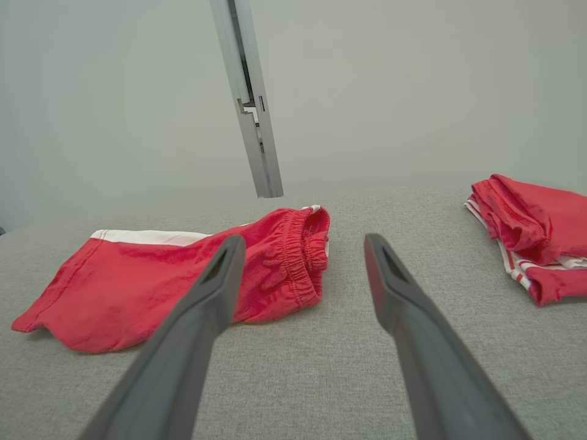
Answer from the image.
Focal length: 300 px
Measured from the camera, the spot at (x=114, y=329) is 0.263 m away.
The depth of the spot at (x=103, y=143) is 0.836 m.
Comparing the spot at (x=331, y=167) and the spot at (x=464, y=329), the smaller distance from the camera belongs to the spot at (x=464, y=329).
The spot at (x=527, y=288) has a depth from the camera of 0.250 m.
